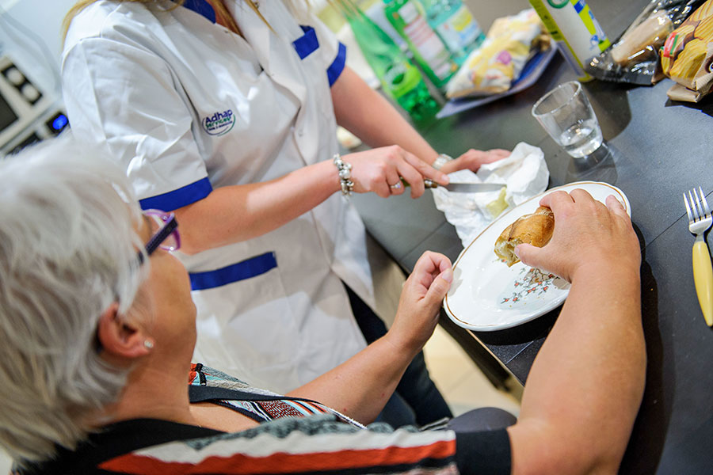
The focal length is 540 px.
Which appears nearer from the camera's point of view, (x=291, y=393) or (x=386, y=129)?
(x=291, y=393)

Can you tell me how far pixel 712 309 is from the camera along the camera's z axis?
63cm

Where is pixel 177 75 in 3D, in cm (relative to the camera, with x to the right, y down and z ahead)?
(-35, -31, 105)

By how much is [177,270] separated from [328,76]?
84cm

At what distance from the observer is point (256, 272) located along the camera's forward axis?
4.00 feet

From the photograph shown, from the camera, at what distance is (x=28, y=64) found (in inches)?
88.6

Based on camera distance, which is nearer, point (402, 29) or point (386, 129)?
point (386, 129)

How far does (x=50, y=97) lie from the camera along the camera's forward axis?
7.54 feet

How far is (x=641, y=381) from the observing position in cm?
61

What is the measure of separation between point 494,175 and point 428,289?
339mm

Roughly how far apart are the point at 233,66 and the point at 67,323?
0.74 meters

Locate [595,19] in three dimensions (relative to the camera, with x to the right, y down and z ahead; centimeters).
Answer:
(56, -51, 126)

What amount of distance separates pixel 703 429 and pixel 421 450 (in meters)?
0.29

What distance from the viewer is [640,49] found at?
43.6 inches

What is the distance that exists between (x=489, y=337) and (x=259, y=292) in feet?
1.92

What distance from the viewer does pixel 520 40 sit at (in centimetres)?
153

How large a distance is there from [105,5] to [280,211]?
1.66ft

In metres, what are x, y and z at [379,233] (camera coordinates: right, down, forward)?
(0.06, -0.01, 1.36)

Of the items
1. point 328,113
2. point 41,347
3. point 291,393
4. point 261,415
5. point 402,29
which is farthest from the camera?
point 402,29

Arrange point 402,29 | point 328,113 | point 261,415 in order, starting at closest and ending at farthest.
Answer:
1. point 261,415
2. point 328,113
3. point 402,29

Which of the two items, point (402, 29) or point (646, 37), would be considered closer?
point (646, 37)

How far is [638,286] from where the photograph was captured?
68 centimetres

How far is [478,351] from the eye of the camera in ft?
4.35
